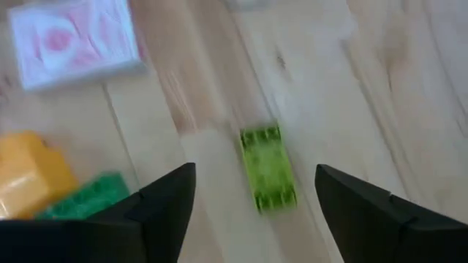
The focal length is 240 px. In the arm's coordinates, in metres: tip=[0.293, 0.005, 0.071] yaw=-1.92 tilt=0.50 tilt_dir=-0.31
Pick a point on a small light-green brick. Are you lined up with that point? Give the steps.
Small light-green brick: pixel (268, 169)
Going straight down, the gripper lands at: (249, 169)
Offset right in the picture ≈ 0.014 m
Offset up in the picture ≈ 0.000 m
Picture right, in the arm's axes = (cos(yaw), sin(yaw)) = (cos(-1.92), sin(-1.92)) = (-0.342, -0.940)
Picture up, in the arm's axes = (-sin(yaw), cos(yaw)) = (0.940, -0.342)
Move = offset right · picture right + offset up · picture up = 0.014 · (-0.342, -0.940) + 0.000 · (0.940, -0.342) = (-0.005, -0.013) m
Target = tip + move = (0.293, 0.005) + (-0.005, -0.013) = (0.288, -0.008) m
Distance to move = √((-0.005)² + (-0.013)²) = 0.014 m
Lined up (within 0.02 m)? 0.014 < 0.02, so yes
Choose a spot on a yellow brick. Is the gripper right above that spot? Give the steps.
Yellow brick: pixel (29, 172)
Going straight down, the gripper lands at: (249, 169)
Offset right in the picture ≈ -0.155 m
Offset up in the picture ≈ -0.003 m
Picture right, in the arm's axes = (cos(yaw), sin(yaw)) = (cos(-1.92), sin(-1.92)) = (-0.342, -0.940)
Picture up, in the arm's axes = (-sin(yaw), cos(yaw)) = (0.940, -0.342)
Move = offset right · picture right + offset up · picture up = -0.155 · (-0.342, -0.940) + (-0.003) · (0.940, -0.342) = (0.050, 0.147) m
Target = tip + move = (0.293, 0.005) + (0.050, 0.147) = (0.343, 0.152) m
Distance to move = √(0.050² + 0.147²) = 0.155 m
Lined up (within 0.02 m)? 0.155 ≥ 0.02, so no
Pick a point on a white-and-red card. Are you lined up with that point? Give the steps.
White-and-red card: pixel (74, 39)
Going straight down, the gripper lands at: (249, 169)
Offset right in the picture ≈ -0.140 m
Offset up in the picture ≈ 0.100 m
Picture right, in the arm's axes = (cos(yaw), sin(yaw)) = (cos(-1.92), sin(-1.92)) = (-0.342, -0.940)
Picture up, in the arm's axes = (-sin(yaw), cos(yaw)) = (0.940, -0.342)
Move = offset right · picture right + offset up · picture up = -0.140 · (-0.342, -0.940) + 0.100 · (0.940, -0.342) = (0.142, 0.097) m
Target = tip + move = (0.293, 0.005) + (0.142, 0.097) = (0.435, 0.102) m
Distance to move = √(0.142² + 0.097²) = 0.172 m
Lined up (within 0.02 m)? 0.172 ≥ 0.02, so no
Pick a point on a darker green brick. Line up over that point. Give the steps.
Darker green brick: pixel (84, 197)
Going straight down, the gripper lands at: (249, 169)
Offset right in the picture ≈ -0.122 m
Offset up in the picture ≈ -0.022 m
Picture right, in the arm's axes = (cos(yaw), sin(yaw)) = (cos(-1.92), sin(-1.92)) = (-0.342, -0.940)
Picture up, in the arm's axes = (-sin(yaw), cos(yaw)) = (0.940, -0.342)
Move = offset right · picture right + offset up · picture up = -0.122 · (-0.342, -0.940) + (-0.022) · (0.940, -0.342) = (0.021, 0.122) m
Target = tip + move = (0.293, 0.005) + (0.021, 0.122) = (0.314, 0.127) m
Distance to move = √(0.021² + 0.122²) = 0.124 m
Lined up to begin with (within 0.02 m)? 0.124 ≥ 0.02, so no
